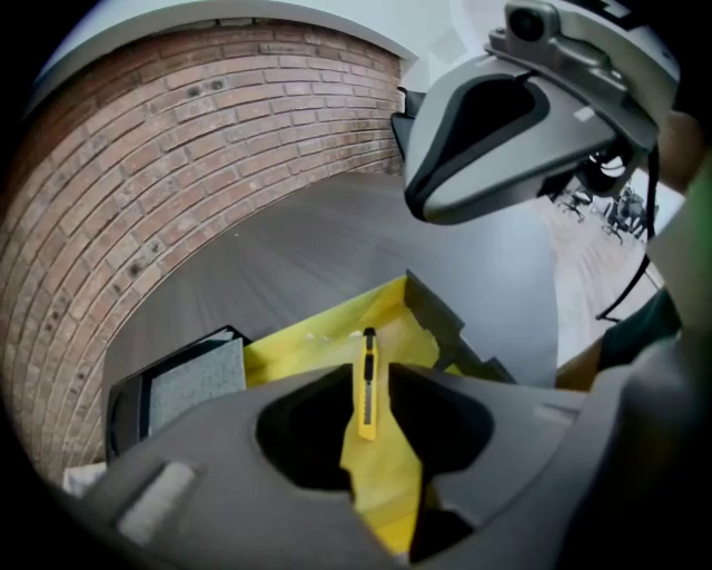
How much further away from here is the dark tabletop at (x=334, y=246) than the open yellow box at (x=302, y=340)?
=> About 14.7 centimeters.
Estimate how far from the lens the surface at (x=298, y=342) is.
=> 16.7 centimeters.
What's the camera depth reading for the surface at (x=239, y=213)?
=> 47.5 centimeters, roughly.
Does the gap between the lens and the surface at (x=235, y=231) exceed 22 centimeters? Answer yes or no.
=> yes
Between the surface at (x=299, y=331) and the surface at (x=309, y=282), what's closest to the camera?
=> The surface at (x=299, y=331) is closest.
